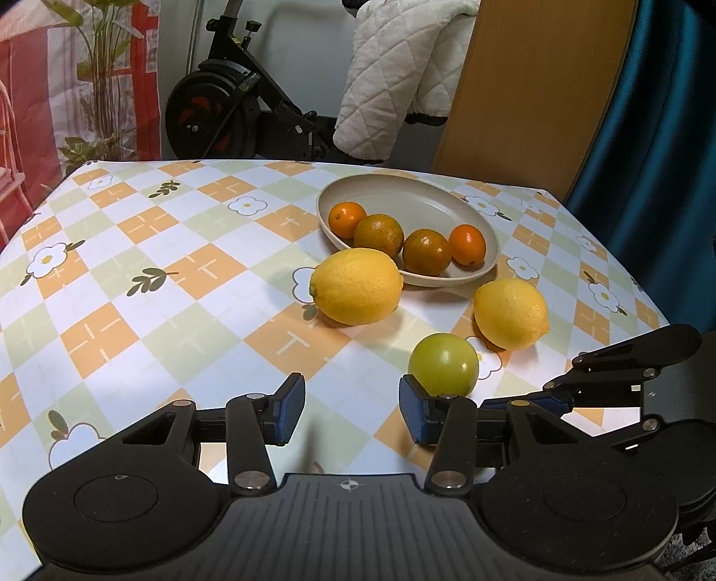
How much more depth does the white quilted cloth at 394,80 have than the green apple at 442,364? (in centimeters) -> 46.6 cm
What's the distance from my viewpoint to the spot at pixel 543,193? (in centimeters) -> 58.7 cm
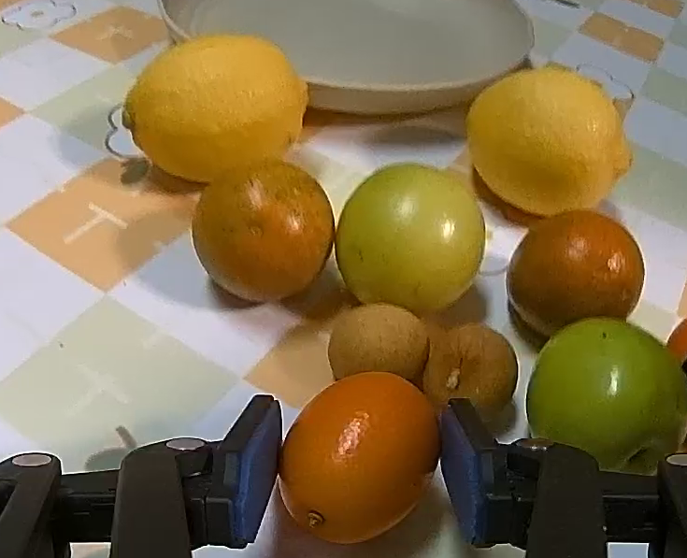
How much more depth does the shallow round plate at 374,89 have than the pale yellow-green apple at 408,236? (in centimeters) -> 7.5 cm
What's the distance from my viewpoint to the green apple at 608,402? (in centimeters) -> 16.5 cm
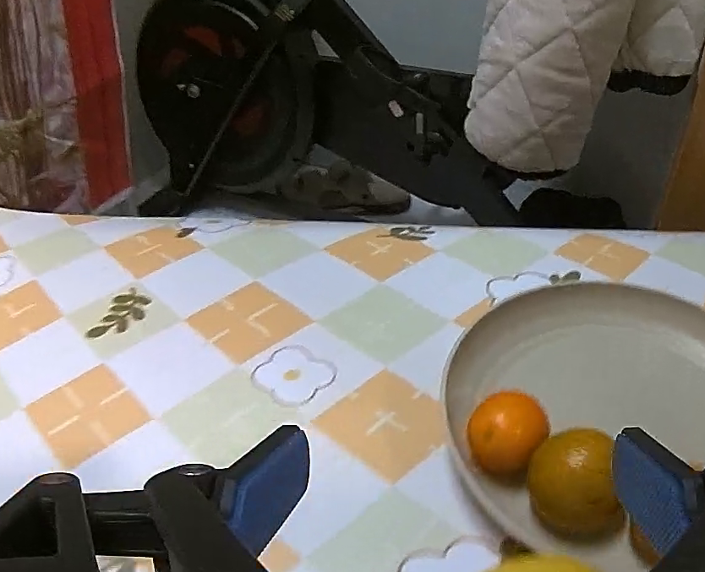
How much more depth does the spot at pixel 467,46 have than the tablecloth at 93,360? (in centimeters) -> 88.4 cm
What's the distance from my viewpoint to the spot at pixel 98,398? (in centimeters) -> 31.7 cm
